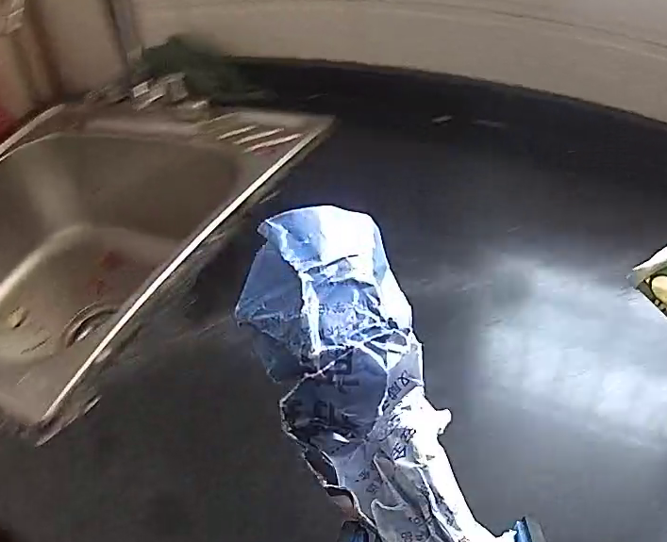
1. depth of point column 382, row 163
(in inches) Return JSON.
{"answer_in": 20.0}
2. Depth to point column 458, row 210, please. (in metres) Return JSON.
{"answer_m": 0.443}
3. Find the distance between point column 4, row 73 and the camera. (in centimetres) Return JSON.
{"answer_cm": 75.5}
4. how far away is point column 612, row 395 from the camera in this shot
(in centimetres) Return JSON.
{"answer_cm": 29.7}
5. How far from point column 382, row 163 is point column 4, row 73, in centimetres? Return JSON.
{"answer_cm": 64.7}
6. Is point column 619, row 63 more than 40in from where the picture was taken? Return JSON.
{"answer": false}
